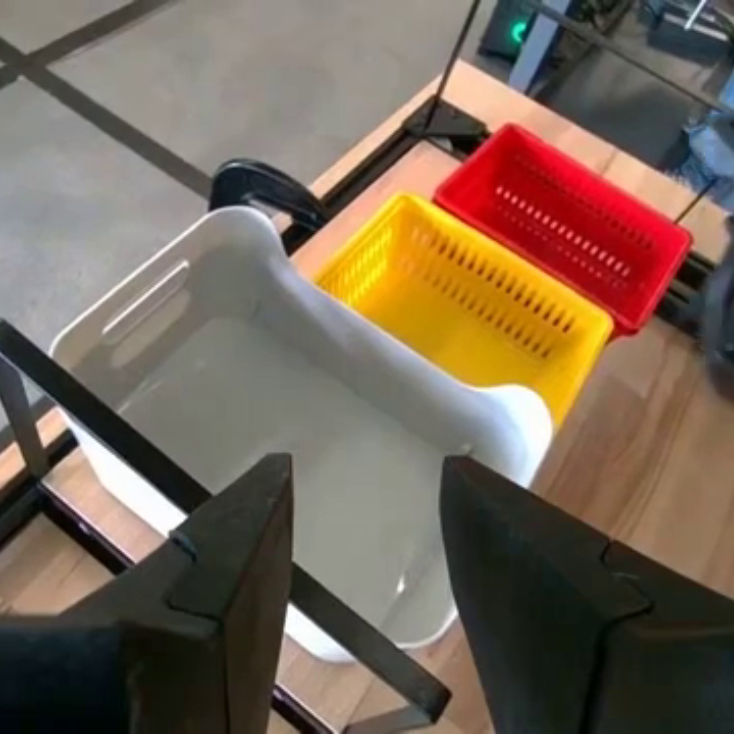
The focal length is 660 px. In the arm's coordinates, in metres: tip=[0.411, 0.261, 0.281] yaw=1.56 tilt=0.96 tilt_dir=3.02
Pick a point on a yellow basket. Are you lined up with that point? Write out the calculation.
Yellow basket: pixel (447, 292)
Where the gripper would land, going straight down: (254, 715)
Offset right in the picture ≈ 0.116 m
Offset up in the picture ≈ 0.262 m
Picture right, in the arm's axes = (cos(yaw), sin(yaw)) = (cos(1.56), sin(1.56)) = (0.011, 1.000)
Picture up, in the arm's axes = (-sin(yaw), cos(yaw)) = (-1.000, 0.011)
Move = offset right × picture right + offset up × picture up = 0.116 × (0.011, 1.000) + 0.262 × (-1.000, 0.011) = (-0.261, 0.119) m
New position = tip + move = (0.411, 0.261) + (-0.261, 0.119) = (0.150, 0.380) m
Distance to move = √((-0.261)² + 0.119²) = 0.287 m
Lined up (within 0.02 m)? 0.287 ≥ 0.02, so no
